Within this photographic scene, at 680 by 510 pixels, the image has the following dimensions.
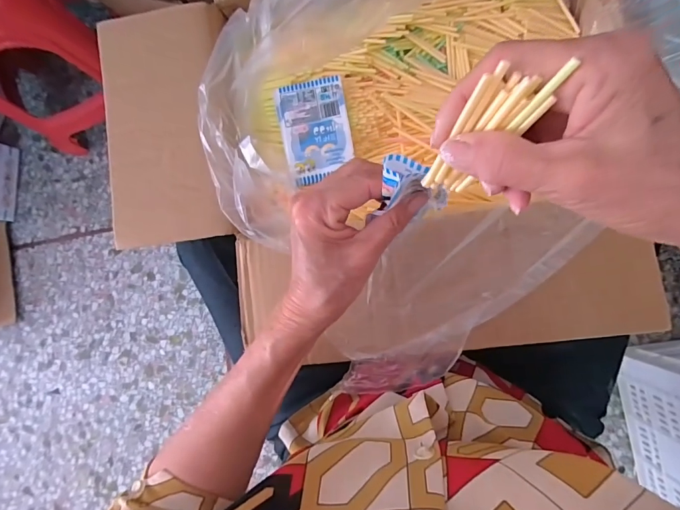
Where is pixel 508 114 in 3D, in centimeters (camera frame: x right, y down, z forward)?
(7.3, -6.1, 16.6)

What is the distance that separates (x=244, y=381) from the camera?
0.919ft

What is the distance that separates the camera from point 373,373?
311 mm

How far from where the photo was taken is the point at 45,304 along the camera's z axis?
1142mm

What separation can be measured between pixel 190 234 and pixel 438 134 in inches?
11.56

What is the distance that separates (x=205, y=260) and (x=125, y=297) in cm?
73.4

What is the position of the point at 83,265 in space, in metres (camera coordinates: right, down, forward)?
(-0.766, 0.031, 1.151)

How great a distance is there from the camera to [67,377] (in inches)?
44.39

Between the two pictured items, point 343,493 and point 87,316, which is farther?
point 87,316

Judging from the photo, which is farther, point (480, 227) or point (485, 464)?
point (480, 227)

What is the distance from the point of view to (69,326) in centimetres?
113.8

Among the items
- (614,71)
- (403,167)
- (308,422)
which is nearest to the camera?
(614,71)

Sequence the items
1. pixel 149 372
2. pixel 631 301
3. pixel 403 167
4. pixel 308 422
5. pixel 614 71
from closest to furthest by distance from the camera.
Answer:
pixel 614 71 < pixel 403 167 < pixel 631 301 < pixel 308 422 < pixel 149 372

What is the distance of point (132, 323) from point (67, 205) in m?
0.42

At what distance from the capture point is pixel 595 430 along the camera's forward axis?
1.588 ft

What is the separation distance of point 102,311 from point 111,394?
0.786 feet

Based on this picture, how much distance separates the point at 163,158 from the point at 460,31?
0.34 m

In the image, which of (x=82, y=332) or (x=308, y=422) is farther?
(x=82, y=332)

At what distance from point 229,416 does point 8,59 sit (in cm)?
138.6

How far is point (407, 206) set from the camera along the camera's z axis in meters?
0.26

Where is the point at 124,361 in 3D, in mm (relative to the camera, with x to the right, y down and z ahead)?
(-616, 306, 1105)

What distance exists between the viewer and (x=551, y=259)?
33.0 centimetres

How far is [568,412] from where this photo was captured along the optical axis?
46.9 cm
